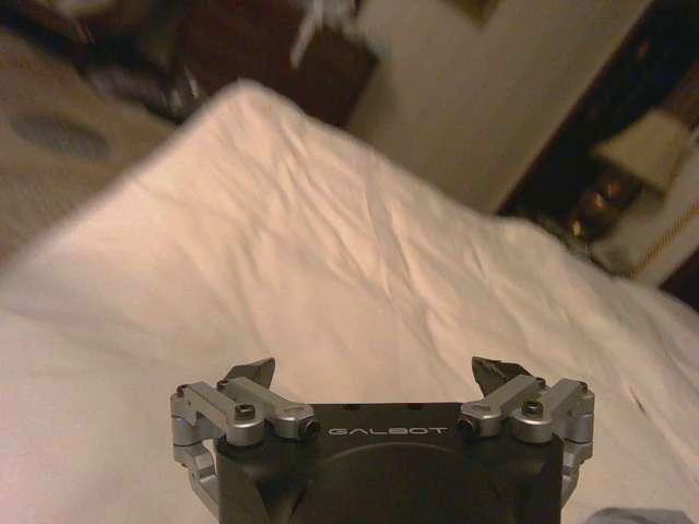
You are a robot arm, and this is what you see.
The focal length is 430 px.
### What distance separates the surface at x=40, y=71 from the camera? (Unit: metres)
approx. 2.274 metres

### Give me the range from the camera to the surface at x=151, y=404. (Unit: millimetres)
approx. 351 millimetres

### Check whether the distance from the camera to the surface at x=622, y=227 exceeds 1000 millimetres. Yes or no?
yes

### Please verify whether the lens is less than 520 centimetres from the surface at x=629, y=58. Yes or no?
yes

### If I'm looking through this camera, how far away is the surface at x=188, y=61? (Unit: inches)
approx. 105.0 inches

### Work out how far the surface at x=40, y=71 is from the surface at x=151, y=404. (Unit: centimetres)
approx. 269.4 centimetres

